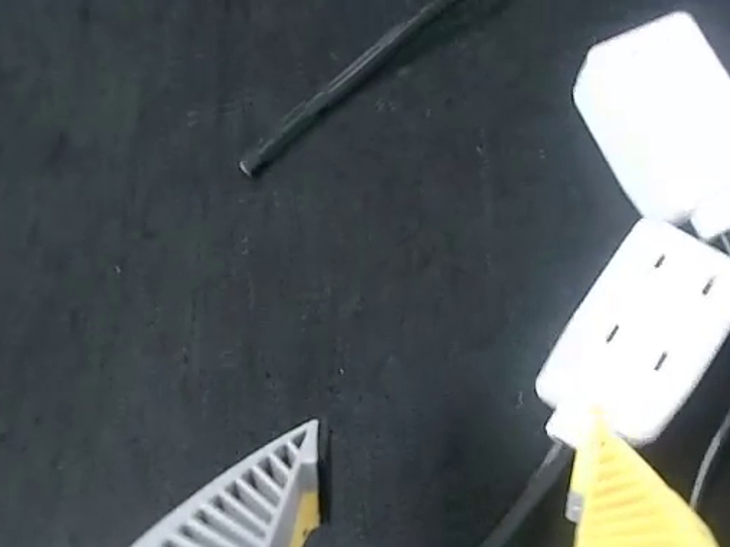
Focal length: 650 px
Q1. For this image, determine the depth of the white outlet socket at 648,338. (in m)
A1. 0.151 m

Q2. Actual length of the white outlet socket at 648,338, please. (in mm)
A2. 58 mm

